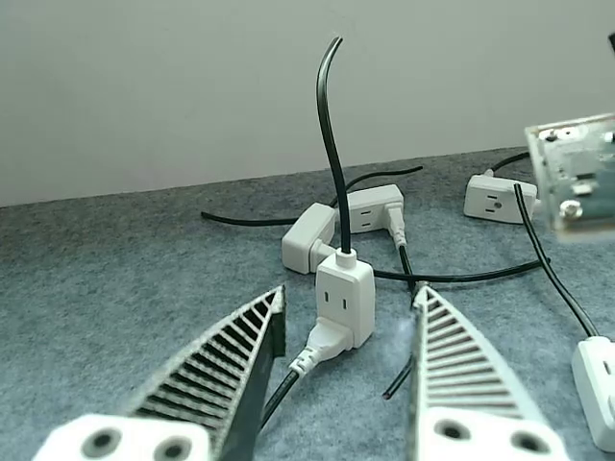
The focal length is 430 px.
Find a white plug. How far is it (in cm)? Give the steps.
Position in the image: (594, 354)
Endpoints: (593, 337), (593, 439)
Span in the image = 439 - 337 = 102 px
Real span ≈ 4.8 cm
Distance = focal length * real span / span in the image = 430 * 4.8 / 102 = 20.2 cm
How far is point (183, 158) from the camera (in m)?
0.442
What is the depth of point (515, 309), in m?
0.262
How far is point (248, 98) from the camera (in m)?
0.412
